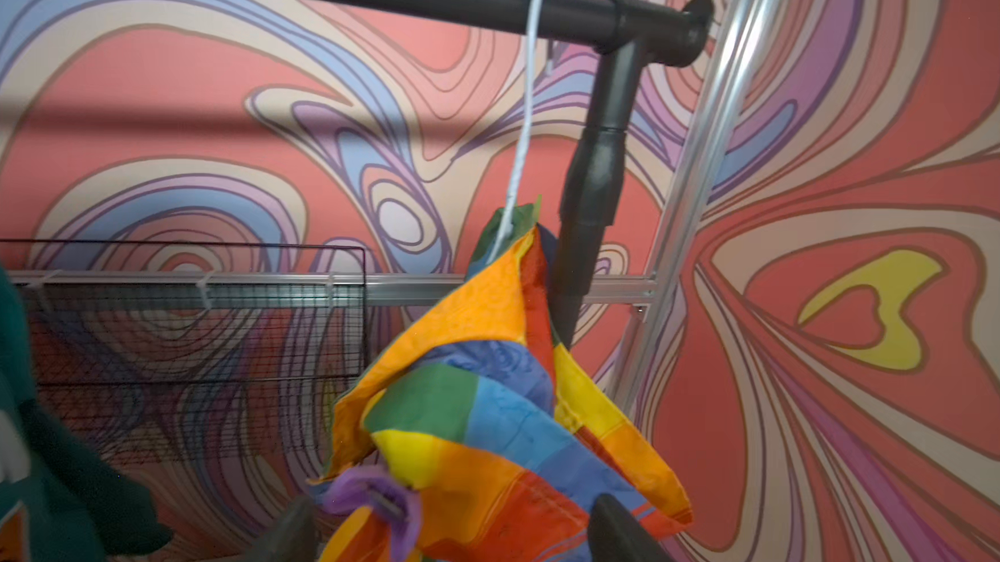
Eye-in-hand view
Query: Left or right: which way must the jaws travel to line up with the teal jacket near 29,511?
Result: Left, judging by the image.
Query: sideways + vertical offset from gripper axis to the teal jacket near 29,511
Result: It's 9.1 in to the left and 4.0 in down.
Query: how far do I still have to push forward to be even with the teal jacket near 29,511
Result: Approx. 2.9 in.
